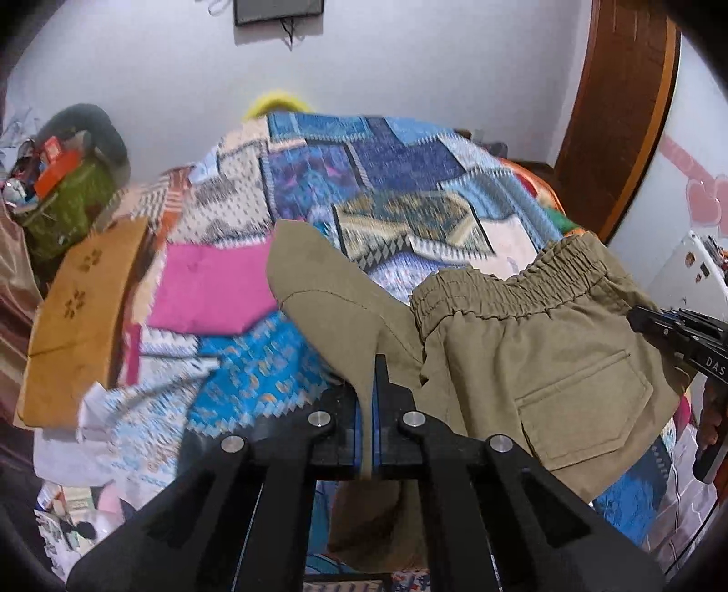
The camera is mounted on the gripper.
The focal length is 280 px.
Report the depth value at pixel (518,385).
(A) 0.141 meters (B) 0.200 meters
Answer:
A
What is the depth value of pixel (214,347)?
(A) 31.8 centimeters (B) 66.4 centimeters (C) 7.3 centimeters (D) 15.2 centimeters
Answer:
A
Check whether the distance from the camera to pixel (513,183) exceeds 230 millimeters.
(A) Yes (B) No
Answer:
A
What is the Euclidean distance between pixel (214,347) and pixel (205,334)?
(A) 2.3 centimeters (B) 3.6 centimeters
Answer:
A
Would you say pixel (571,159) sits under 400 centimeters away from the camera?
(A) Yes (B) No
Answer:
A
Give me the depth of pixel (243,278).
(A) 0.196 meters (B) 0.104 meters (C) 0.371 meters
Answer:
C
